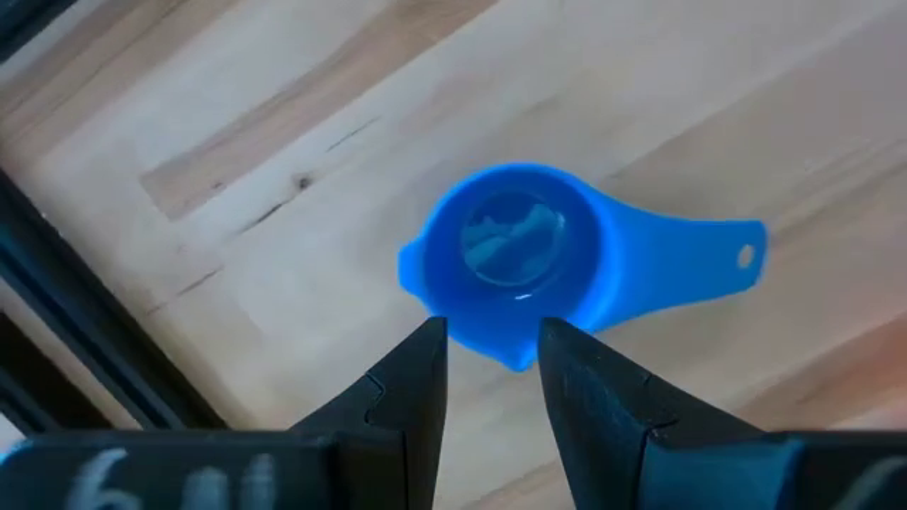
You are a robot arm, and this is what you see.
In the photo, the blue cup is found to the right of the gripper.
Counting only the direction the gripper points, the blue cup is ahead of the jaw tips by 10.2 centimeters.
